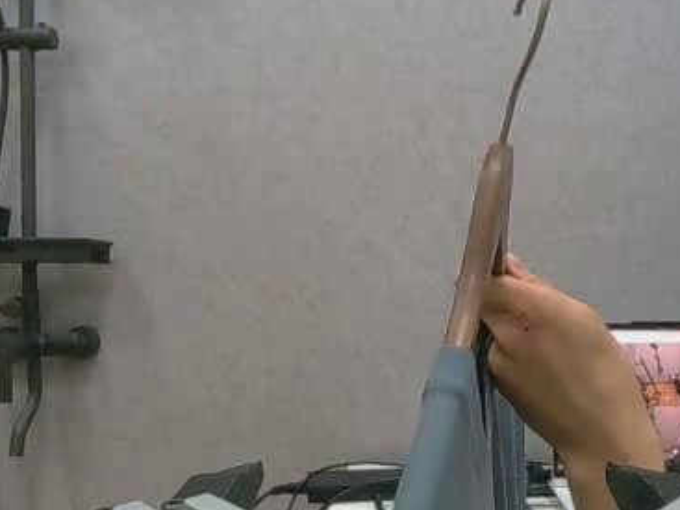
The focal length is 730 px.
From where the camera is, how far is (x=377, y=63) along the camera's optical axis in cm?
129.8

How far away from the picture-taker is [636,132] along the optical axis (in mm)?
1232

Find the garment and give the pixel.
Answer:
(456, 460)

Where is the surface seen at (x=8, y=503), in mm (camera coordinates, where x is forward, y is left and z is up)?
(1374, 616, -465)

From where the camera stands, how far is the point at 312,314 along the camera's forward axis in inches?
51.33

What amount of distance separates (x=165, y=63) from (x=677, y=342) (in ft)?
3.24

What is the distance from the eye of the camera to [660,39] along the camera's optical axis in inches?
48.44

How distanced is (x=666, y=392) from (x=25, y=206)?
3.613 feet

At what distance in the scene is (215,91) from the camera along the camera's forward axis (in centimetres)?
133.8

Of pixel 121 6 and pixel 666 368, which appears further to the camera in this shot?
pixel 121 6

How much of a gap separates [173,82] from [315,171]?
0.30m

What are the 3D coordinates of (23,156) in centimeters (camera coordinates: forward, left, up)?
(131.7, 54.4, 16.7)

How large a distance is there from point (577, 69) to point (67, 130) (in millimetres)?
912

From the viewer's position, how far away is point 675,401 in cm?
102.2

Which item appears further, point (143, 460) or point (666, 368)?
point (143, 460)

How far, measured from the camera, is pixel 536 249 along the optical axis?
1.25m

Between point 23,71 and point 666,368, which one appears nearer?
point 666,368

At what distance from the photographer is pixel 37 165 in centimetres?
138.3
